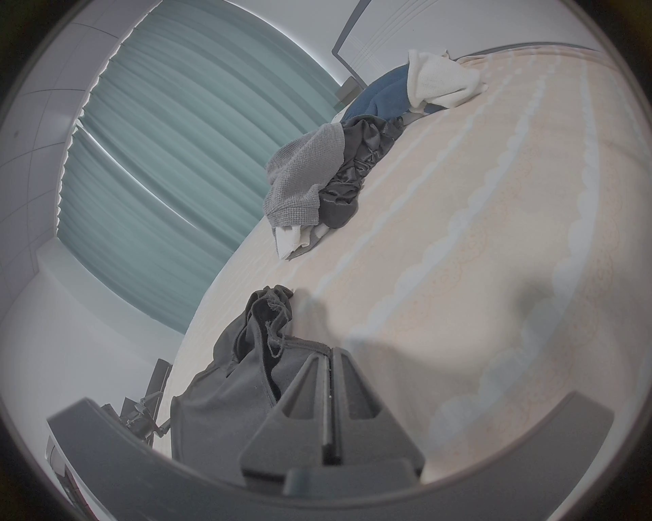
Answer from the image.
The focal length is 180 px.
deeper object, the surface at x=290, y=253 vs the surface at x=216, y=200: surface at x=216, y=200
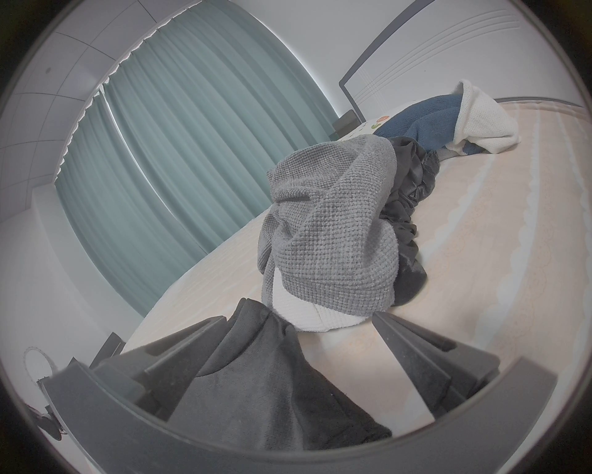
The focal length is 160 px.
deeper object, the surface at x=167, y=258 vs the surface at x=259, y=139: surface at x=167, y=258
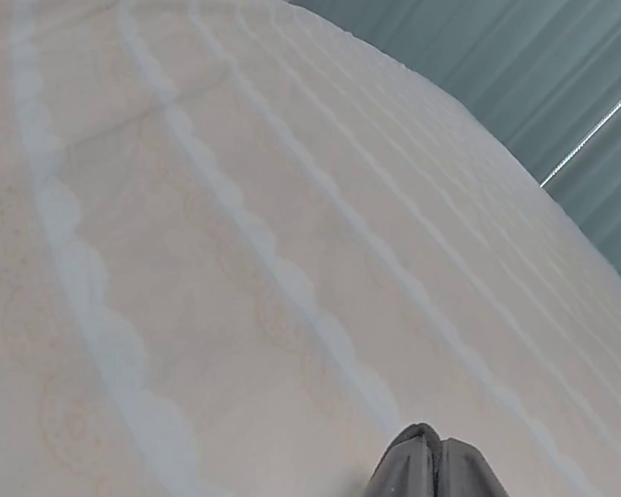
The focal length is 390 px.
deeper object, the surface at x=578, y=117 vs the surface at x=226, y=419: surface at x=578, y=117
